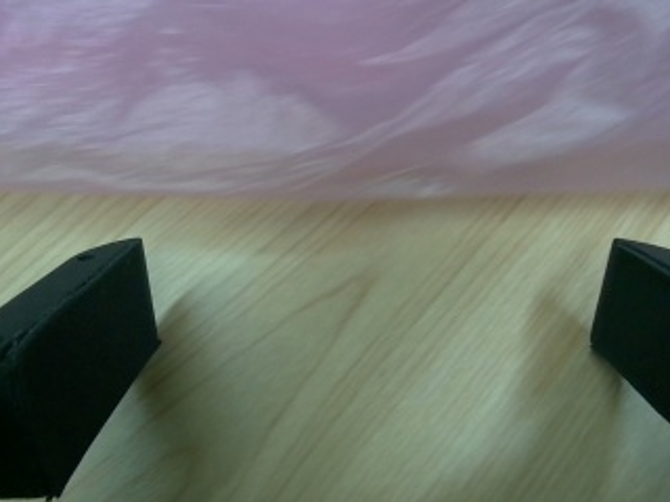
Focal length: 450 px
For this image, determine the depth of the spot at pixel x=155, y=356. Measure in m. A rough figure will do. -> The camera is 0.10 m from the spot at pixel x=155, y=356.
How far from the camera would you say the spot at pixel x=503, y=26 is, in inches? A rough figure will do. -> 5 in or so.
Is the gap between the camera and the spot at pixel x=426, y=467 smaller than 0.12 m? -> yep
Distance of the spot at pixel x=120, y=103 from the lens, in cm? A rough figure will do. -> Close to 12 cm.
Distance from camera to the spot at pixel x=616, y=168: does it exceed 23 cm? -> nope
